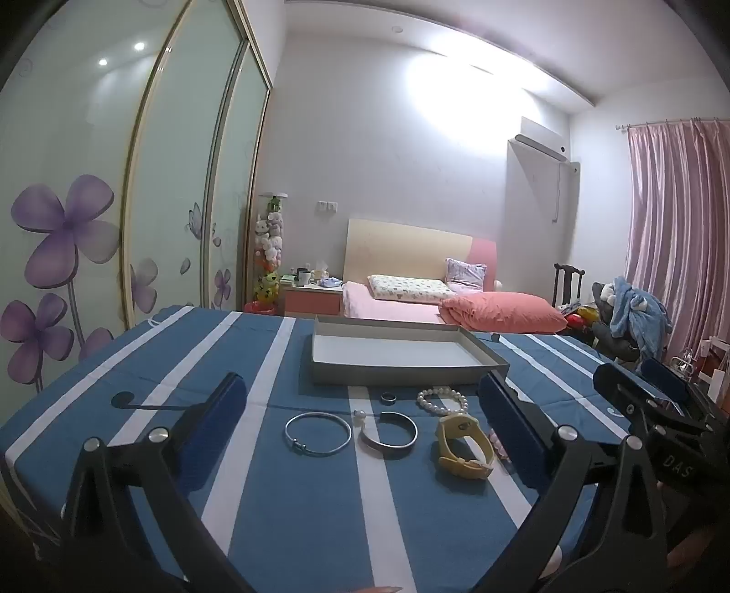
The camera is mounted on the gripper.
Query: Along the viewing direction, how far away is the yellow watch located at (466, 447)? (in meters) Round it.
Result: ~0.27 meters.
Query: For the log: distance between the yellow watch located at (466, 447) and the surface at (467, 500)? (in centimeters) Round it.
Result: ~8 centimeters.
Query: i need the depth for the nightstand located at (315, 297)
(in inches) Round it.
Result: ~84 inches.
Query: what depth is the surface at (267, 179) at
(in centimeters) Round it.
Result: ~218 centimeters.
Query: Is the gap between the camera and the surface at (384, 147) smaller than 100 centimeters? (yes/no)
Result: No.
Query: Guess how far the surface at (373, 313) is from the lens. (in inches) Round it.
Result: ~68 inches.
